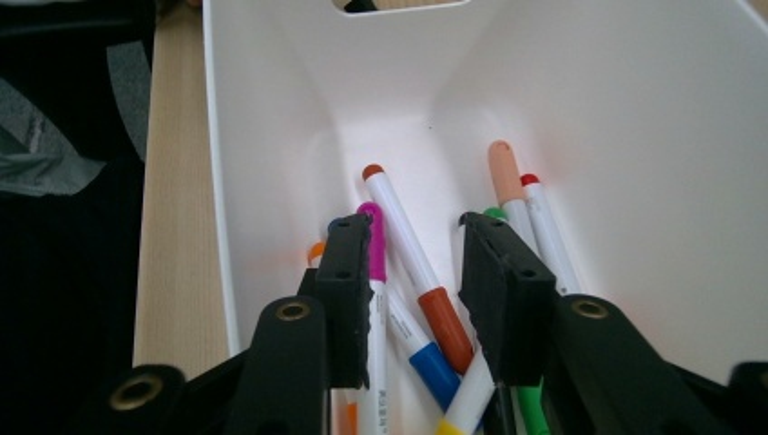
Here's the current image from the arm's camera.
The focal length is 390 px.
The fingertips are 0.126 metres off the tabletop.
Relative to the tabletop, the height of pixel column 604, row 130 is 0.068 metres.
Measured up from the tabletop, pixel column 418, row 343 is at 0.020 metres.
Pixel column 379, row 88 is 0.034 metres above the tabletop.
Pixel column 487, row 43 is 0.060 metres above the tabletop.
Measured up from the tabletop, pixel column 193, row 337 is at 0.000 metres.
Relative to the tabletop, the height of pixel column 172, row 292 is 0.000 metres.
